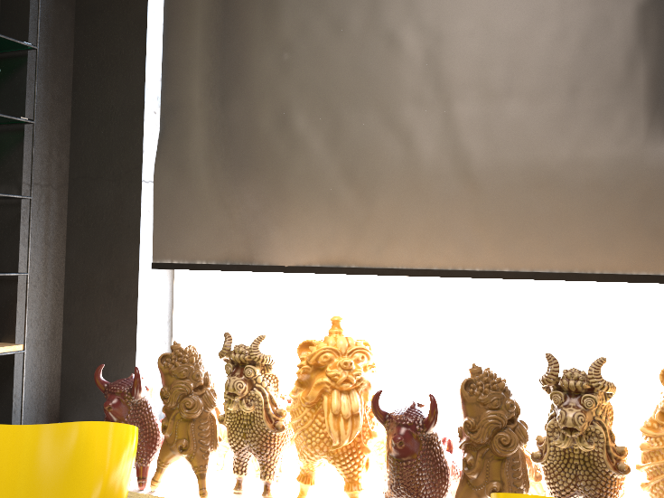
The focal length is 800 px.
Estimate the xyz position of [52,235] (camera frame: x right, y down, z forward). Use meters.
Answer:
(-1.32, -0.06, 3.75)

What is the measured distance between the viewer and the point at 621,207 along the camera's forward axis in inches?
111

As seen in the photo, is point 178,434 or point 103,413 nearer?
point 178,434

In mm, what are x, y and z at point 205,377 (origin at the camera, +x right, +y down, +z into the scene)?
(-443, 447, 2813)

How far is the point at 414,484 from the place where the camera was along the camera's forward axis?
7.92 feet

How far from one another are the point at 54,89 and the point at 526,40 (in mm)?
2180

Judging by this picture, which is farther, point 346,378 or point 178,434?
point 178,434

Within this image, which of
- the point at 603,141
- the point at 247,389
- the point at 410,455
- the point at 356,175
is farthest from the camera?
the point at 356,175

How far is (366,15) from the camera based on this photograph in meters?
3.23

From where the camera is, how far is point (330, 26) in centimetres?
329

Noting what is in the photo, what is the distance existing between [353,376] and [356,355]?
0.24 feet

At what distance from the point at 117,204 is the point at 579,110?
2.09 m

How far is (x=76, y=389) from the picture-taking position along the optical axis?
378cm

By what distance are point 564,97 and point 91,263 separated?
7.37ft

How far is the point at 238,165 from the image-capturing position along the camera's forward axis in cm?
343

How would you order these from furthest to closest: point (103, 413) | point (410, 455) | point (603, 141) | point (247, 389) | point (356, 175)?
point (103, 413) → point (356, 175) → point (603, 141) → point (247, 389) → point (410, 455)

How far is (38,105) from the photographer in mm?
3636

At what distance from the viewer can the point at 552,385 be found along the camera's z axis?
2321 millimetres

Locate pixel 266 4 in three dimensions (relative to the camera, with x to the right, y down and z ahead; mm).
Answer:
(-284, -1051, 3388)

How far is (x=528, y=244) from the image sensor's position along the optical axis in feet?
9.71

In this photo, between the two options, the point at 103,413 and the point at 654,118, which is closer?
the point at 654,118

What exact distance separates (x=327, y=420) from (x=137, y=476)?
830 millimetres

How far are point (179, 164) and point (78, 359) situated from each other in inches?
41.7
